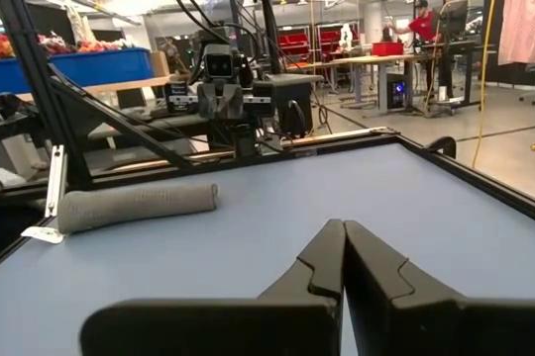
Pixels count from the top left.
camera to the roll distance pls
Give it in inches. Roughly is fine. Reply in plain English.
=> Depth: 20 inches.
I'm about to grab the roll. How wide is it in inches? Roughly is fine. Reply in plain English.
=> Roughly 2 inches.
